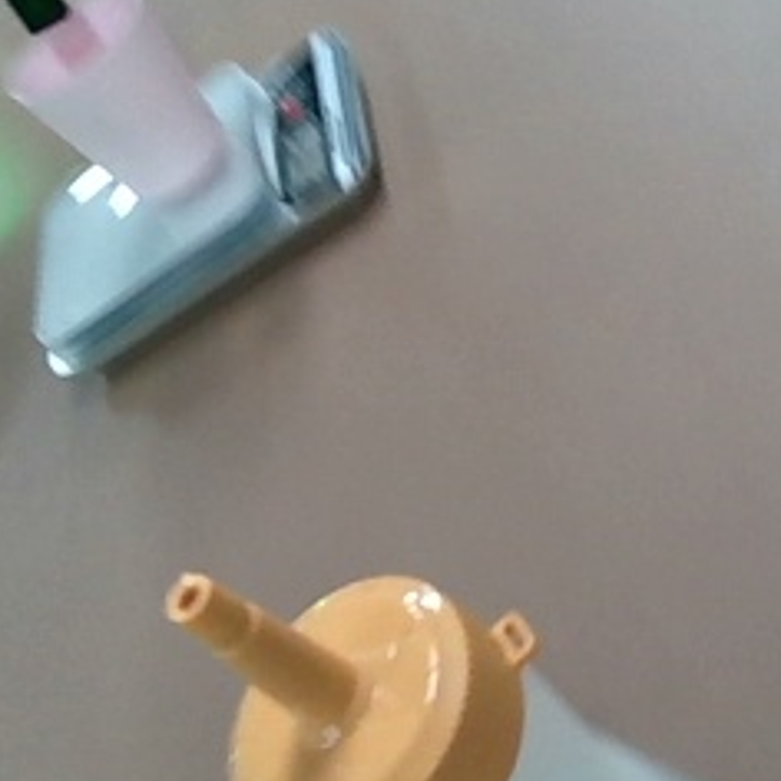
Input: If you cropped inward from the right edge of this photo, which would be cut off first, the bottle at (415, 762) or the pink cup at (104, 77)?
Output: the bottle
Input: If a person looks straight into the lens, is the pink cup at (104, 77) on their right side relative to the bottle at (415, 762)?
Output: yes
